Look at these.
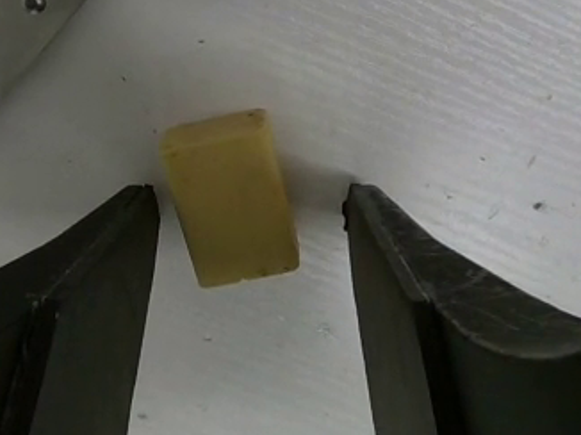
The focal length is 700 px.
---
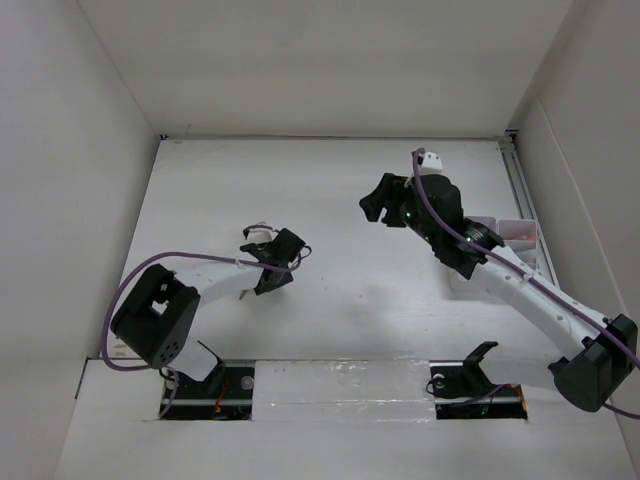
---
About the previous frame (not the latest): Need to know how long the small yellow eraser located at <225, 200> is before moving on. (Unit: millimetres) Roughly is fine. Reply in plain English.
In the real world, the longest dimension of the small yellow eraser located at <225, 200> is about 35 millimeters.

